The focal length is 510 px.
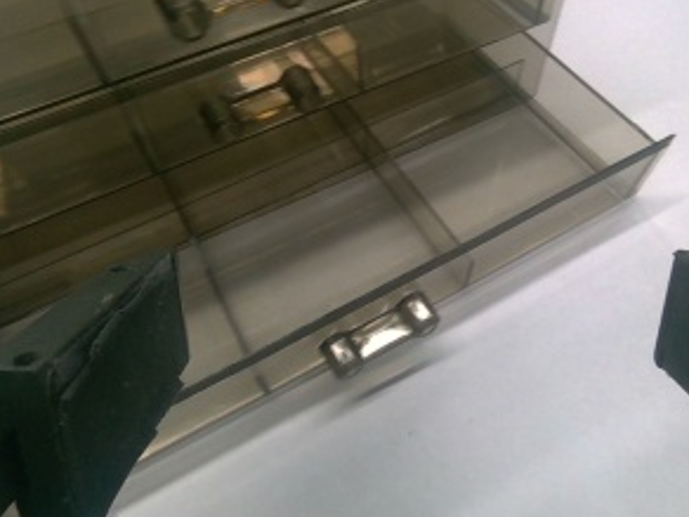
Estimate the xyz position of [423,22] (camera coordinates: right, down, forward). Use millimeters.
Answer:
(25, -75, 161)

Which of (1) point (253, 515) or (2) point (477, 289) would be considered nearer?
(1) point (253, 515)

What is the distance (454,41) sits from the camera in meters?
0.174

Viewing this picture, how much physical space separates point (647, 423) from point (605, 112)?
11.1 centimetres

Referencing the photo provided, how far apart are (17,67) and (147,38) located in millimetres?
29

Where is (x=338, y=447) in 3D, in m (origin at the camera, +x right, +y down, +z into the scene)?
(-0.002, 0.056, 0.153)

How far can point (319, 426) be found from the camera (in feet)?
0.513

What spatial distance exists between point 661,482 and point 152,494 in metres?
0.146

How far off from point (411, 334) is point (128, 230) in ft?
0.394

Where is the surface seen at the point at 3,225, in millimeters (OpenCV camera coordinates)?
(-96, -9, 149)

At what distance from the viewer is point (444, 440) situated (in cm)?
15.1

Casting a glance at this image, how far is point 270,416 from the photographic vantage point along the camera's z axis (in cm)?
16.0

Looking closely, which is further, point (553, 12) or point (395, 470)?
point (553, 12)

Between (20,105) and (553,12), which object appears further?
(553,12)

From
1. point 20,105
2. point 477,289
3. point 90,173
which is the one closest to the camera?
point 20,105

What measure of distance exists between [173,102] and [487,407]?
12.7cm

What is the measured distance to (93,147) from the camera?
143 mm

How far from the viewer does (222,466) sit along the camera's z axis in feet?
0.503

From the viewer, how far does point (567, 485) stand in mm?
141

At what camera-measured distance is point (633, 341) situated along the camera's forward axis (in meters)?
0.162

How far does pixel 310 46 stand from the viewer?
0.150m

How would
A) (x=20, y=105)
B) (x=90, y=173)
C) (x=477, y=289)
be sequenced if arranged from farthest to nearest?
1. (x=477, y=289)
2. (x=90, y=173)
3. (x=20, y=105)

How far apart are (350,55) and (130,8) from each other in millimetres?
64
